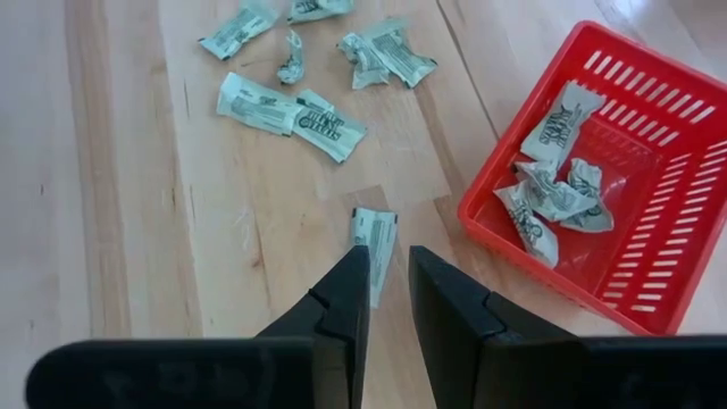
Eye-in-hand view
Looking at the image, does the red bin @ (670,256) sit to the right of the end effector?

Yes

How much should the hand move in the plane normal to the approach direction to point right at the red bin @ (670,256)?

Right: 0.152 m; down: 0.039 m

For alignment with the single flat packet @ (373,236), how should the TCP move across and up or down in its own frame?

Left: 0.004 m; down: 0.048 m

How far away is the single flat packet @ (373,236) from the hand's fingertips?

0.130 m

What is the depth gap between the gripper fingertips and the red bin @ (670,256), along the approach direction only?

0.076 m

